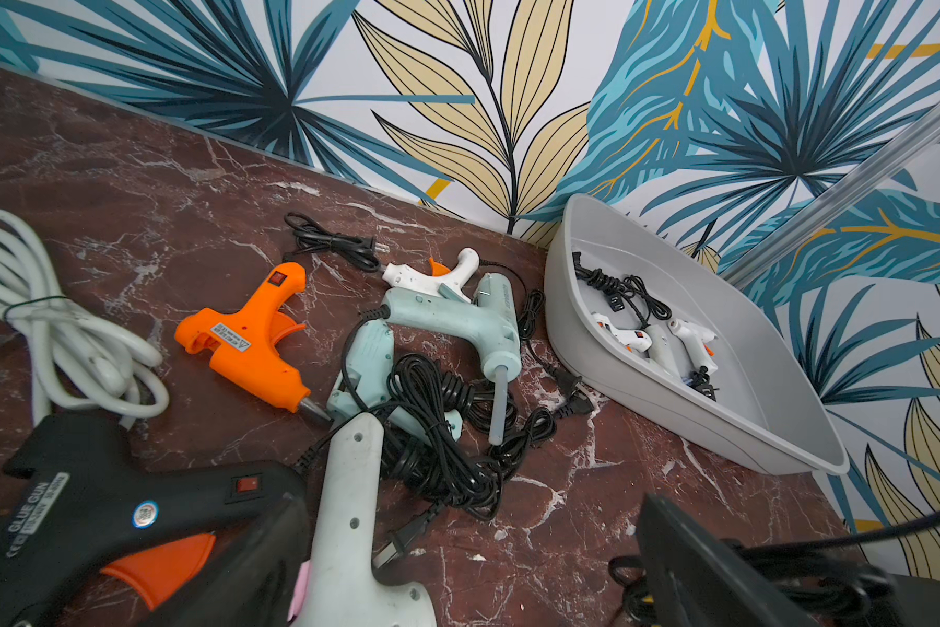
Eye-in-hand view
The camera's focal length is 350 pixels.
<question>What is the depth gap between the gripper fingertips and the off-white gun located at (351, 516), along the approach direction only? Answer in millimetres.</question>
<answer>81 millimetres</answer>
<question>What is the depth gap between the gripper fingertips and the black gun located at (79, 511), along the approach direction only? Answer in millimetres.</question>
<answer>51 millimetres</answer>
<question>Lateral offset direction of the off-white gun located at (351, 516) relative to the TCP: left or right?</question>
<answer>Left</answer>
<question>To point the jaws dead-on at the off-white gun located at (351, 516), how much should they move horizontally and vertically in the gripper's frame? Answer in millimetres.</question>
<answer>Left 76 millimetres and down 120 millimetres</answer>
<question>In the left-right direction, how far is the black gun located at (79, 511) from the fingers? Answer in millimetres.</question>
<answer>Left 194 millimetres</answer>
